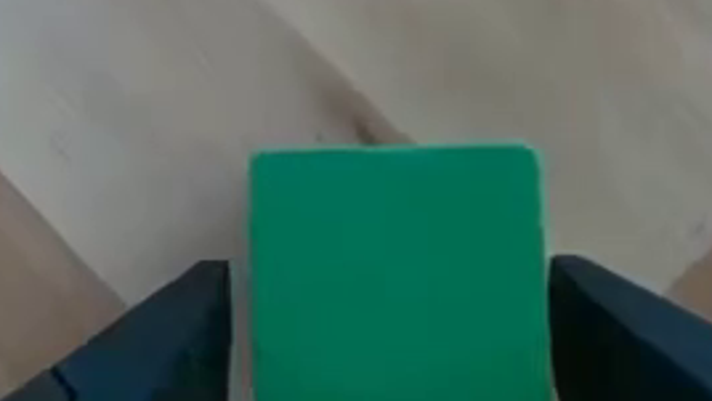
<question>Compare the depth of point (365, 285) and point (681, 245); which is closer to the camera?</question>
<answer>point (365, 285)</answer>
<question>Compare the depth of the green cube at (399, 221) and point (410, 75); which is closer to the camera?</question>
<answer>the green cube at (399, 221)</answer>
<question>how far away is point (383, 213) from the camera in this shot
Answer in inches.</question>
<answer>~3.8in</answer>
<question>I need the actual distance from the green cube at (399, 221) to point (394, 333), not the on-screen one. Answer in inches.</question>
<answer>~0.5in</answer>
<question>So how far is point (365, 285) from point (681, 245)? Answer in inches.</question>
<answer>~1.8in</answer>
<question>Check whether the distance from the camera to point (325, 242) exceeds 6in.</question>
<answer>nope</answer>
